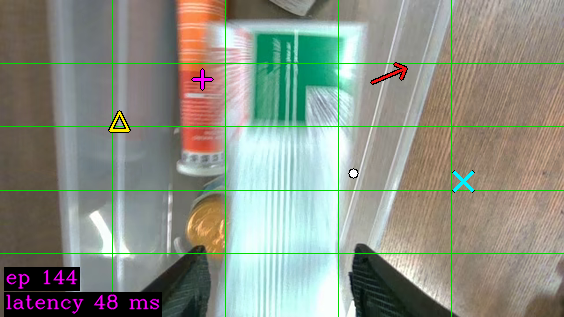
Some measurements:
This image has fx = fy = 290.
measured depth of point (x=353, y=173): 21.8 centimetres
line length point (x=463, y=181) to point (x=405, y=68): 10.0 centimetres
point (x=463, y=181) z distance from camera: 21.9 centimetres
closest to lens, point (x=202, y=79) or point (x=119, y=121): Point (x=202, y=79)
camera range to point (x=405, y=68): 19.6 centimetres
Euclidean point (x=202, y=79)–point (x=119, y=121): 8.6 centimetres
